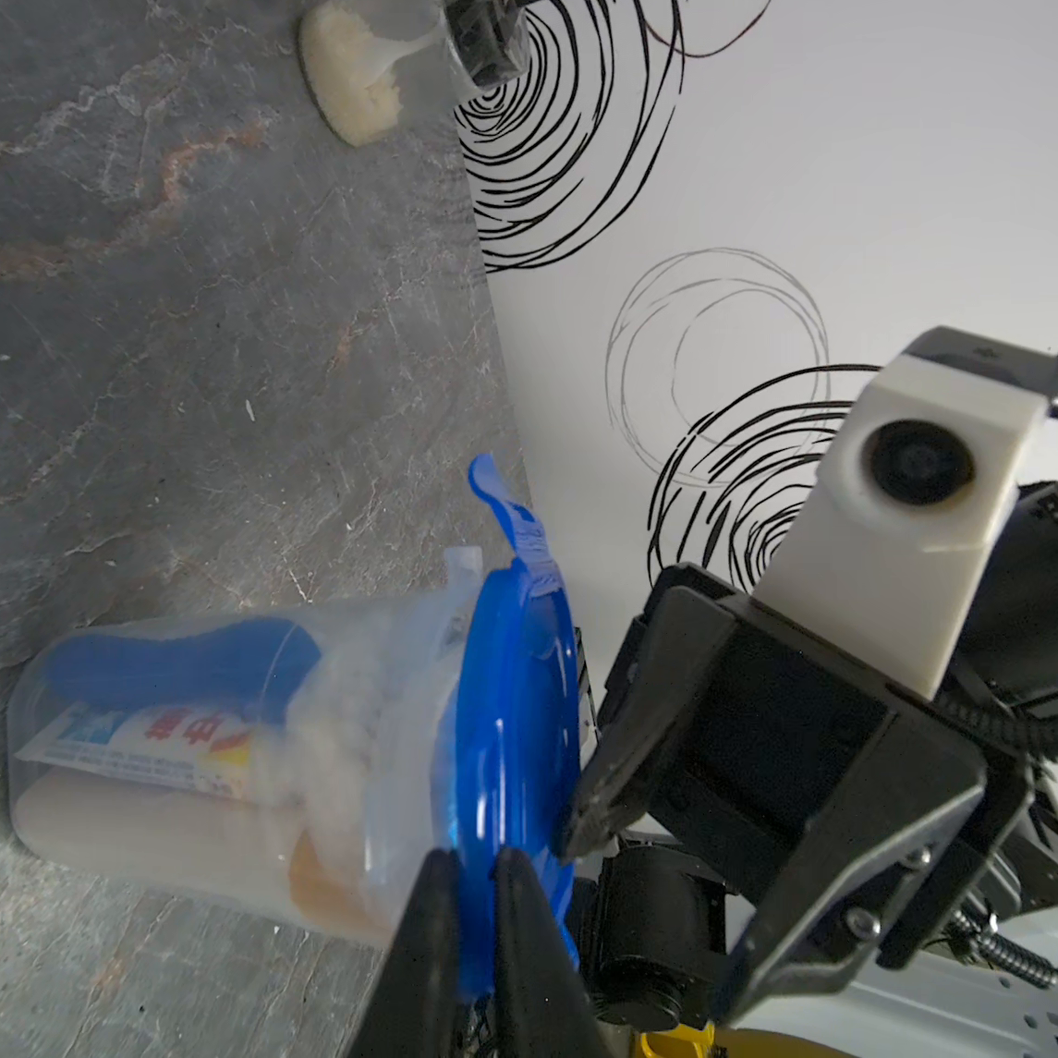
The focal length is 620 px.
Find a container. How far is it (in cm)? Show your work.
Position in the image: (407, 43)
Edges: (307, 76), (510, 1)
Size in the image = sqrt((510 - 307)^2 + (76 - 1)^2) = 216 px
Actual size: about 11.2 cm
Depth = focal length * actual size / size in the image = 620 * 11.2 / 216 = 32.1 cm
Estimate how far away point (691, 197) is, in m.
0.531
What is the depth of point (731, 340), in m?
0.553
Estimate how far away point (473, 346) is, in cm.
50.9
